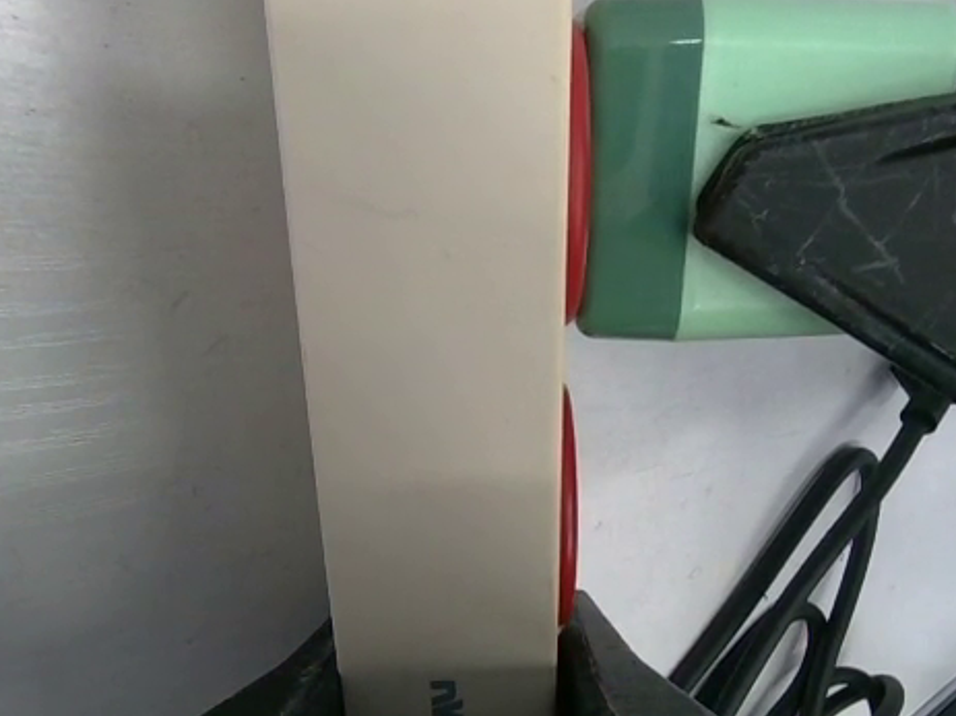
Sideways distance, fingertips to the beige power strip @ x=418, y=75? Measure in millimetres. -> Left 1 mm.
